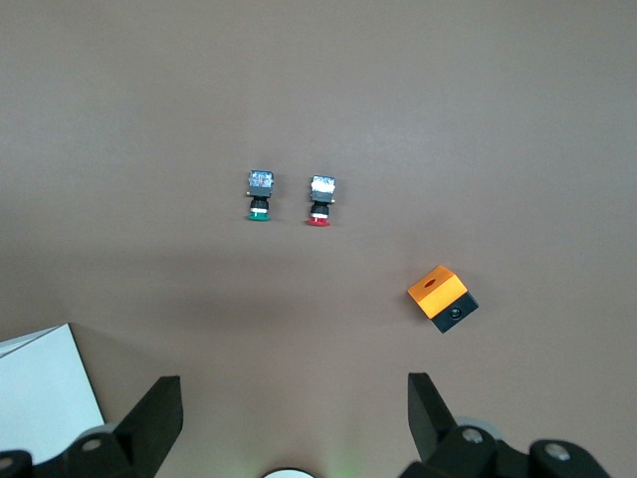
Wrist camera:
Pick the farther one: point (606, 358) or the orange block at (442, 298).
point (606, 358)
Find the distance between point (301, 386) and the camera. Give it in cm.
about 68.1 cm
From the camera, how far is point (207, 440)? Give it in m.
about 0.695 m
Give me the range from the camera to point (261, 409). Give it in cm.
about 68.8 cm
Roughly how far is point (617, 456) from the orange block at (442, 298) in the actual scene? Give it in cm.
about 48.4 cm
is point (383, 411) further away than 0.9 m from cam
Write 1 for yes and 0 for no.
0
